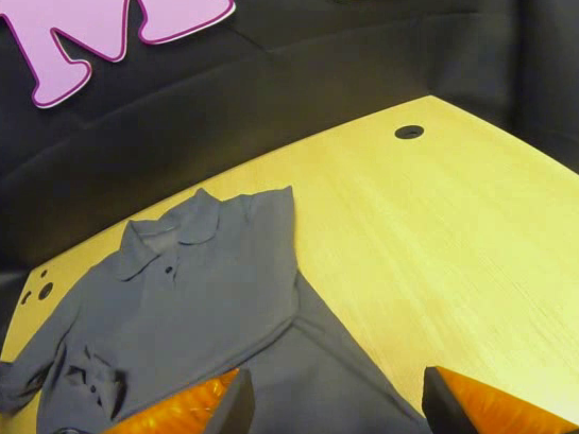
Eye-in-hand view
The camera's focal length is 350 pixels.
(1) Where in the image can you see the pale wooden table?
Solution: column 495, row 255
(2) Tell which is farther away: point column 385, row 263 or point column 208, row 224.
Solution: Point column 208, row 224.
